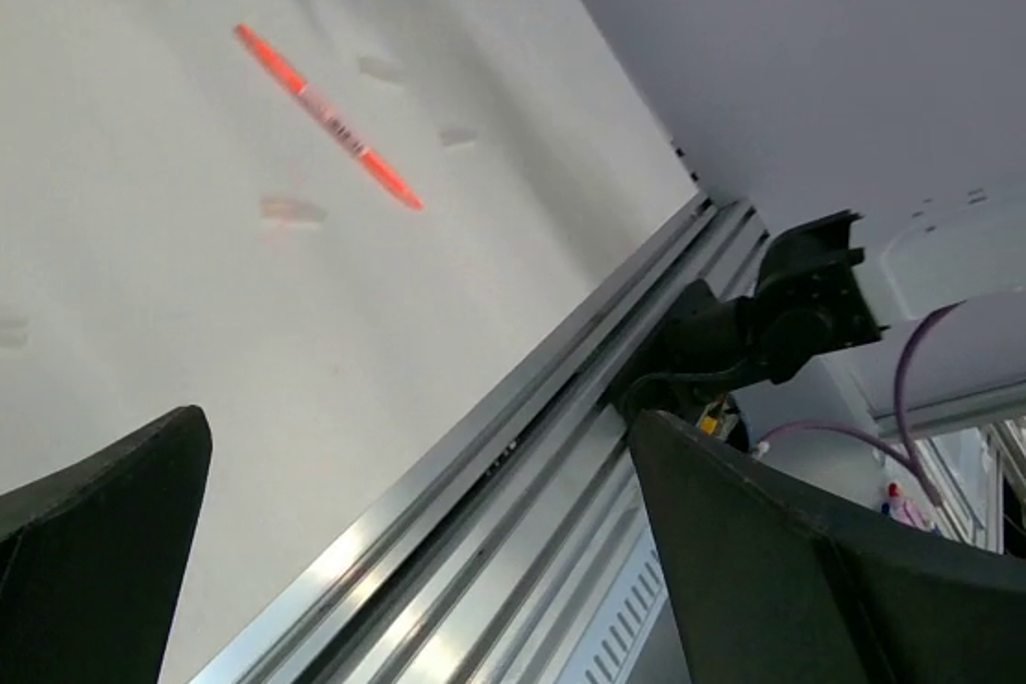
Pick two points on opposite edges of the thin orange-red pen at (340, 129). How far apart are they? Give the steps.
Real size ~ 13.8 cm
Edge pixels: (237, 26), (419, 208)
Size in pixels = sqrt((419 - 237)**2 + (208 - 26)**2) = 257 px
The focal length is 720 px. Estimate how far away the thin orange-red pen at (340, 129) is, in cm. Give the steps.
Distance = focal length * real size / size in pixels = 720 * 13.8 / 257 = 38.7 cm
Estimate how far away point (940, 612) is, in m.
0.062
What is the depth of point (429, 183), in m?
0.441
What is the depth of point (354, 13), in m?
0.451
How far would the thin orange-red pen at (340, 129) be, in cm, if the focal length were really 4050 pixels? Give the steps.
Distance = focal length * real size / size in pixels = 4050 * 13.8 / 257 = 217.5 cm
